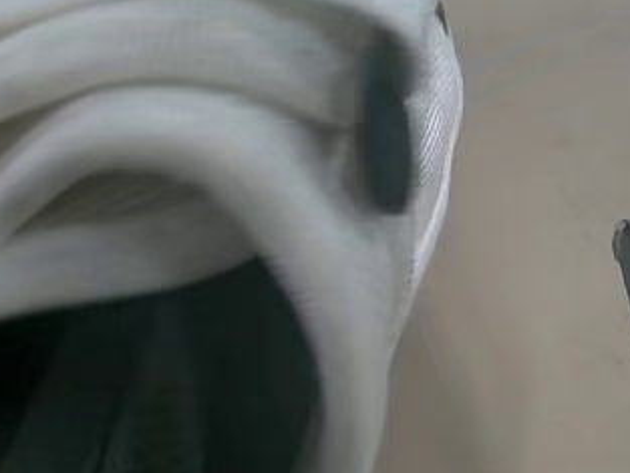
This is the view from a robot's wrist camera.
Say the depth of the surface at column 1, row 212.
Somewhere near 6.8 cm.
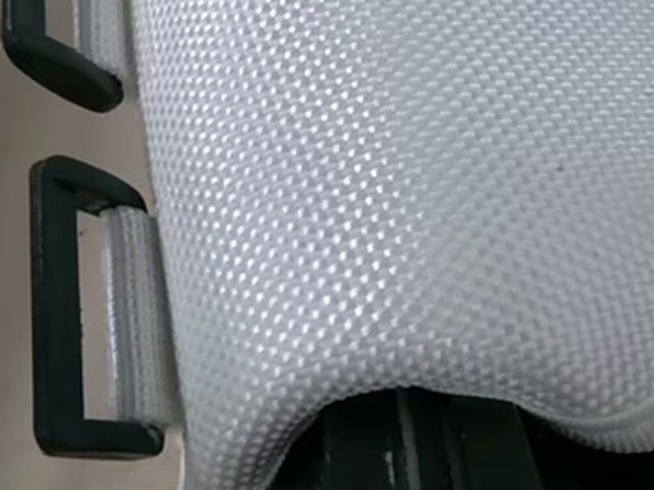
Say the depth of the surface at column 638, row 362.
Somewhere near 6.7 cm.
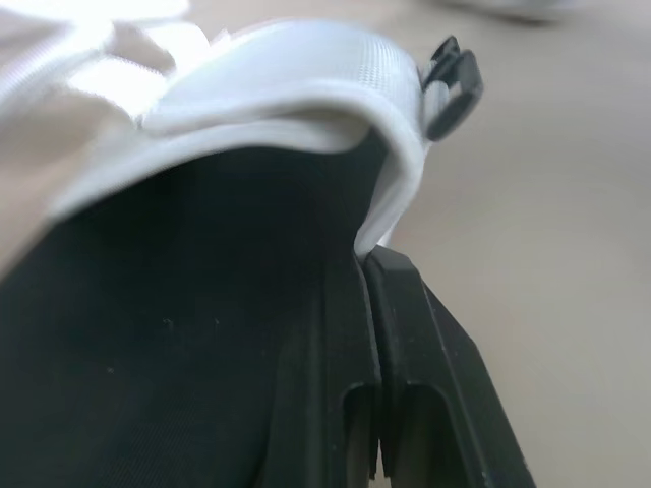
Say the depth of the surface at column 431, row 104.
Somewhere near 8.2 cm.
